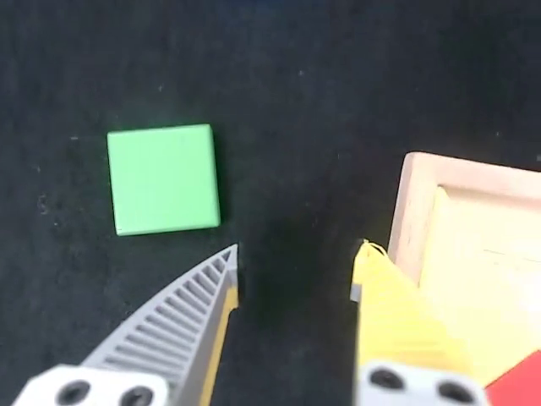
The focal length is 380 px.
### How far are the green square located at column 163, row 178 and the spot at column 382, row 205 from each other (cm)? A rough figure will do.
8 cm

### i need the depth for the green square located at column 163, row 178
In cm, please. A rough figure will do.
13 cm

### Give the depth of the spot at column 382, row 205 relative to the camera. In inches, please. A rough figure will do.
6 in

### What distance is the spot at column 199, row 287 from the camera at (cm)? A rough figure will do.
11 cm

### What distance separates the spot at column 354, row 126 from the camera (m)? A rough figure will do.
0.14 m

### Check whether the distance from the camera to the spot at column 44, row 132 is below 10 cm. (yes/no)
No

